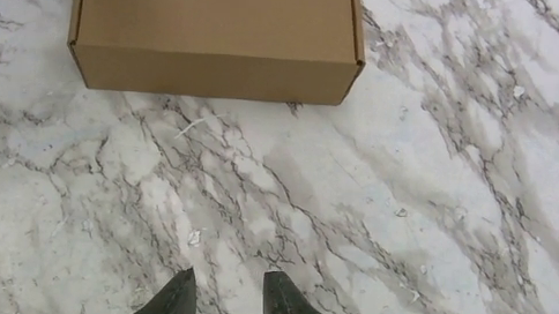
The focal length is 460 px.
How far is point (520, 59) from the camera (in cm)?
36.9
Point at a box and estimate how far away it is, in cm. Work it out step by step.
Position in the image: (246, 21)
Edges: (72, 9), (361, 27)
Size in pixels = √((361 - 72)² + (27 - 9)²) = 290 px
Real size ≈ 18.1 cm
Depth = focal length × real size / size in pixels = 460 × 18.1 / 290 = 28.7 cm
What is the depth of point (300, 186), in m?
0.32
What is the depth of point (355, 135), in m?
0.33
